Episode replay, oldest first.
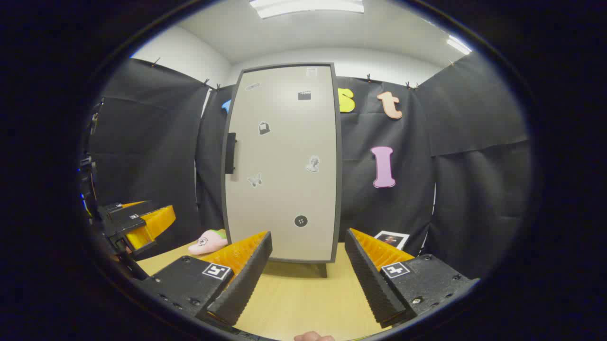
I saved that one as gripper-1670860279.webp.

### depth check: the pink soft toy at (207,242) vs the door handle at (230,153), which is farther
the pink soft toy

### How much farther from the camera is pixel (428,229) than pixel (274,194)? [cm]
42.4 cm

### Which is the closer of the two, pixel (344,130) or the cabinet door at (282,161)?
the cabinet door at (282,161)

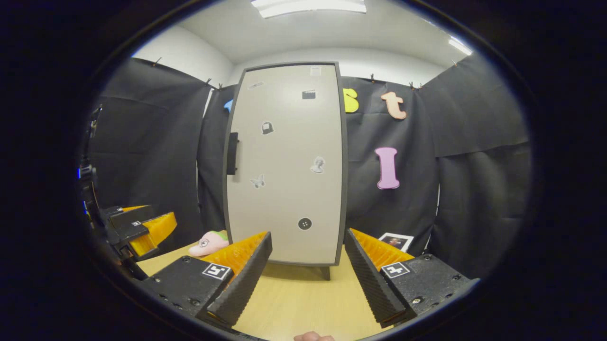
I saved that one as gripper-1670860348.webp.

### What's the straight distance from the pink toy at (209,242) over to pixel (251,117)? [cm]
69.5 cm

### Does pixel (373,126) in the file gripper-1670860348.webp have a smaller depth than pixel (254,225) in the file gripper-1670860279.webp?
no

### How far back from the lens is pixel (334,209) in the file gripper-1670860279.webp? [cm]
44.3 cm

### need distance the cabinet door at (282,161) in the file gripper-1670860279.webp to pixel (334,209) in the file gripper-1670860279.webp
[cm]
23.0 cm

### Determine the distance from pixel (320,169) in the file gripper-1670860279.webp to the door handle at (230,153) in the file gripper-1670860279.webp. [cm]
28.8 cm

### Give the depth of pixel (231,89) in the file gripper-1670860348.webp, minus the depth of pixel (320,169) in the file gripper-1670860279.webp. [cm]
69.0 cm

